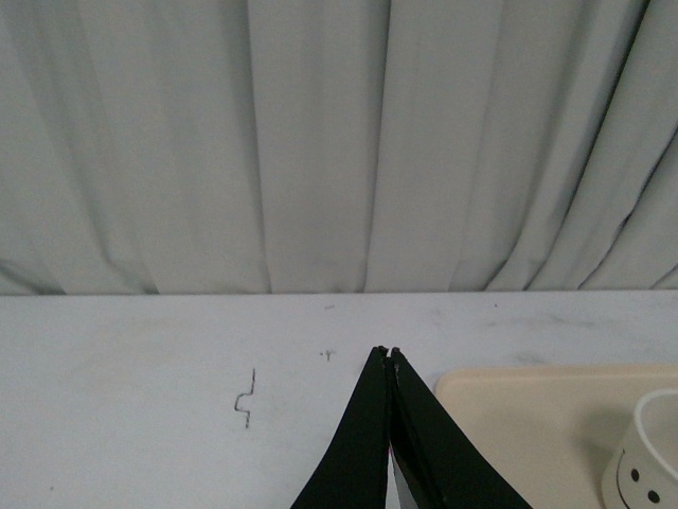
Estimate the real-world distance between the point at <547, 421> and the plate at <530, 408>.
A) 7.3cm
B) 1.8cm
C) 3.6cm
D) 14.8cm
B) 1.8cm
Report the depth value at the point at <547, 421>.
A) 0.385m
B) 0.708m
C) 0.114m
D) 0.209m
A) 0.385m
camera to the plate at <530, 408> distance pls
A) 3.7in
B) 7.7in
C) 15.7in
C) 15.7in
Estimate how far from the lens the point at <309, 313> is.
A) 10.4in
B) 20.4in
B) 20.4in
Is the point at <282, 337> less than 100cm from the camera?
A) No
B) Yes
B) Yes
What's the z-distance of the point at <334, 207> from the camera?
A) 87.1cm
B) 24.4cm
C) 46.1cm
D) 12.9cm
C) 46.1cm
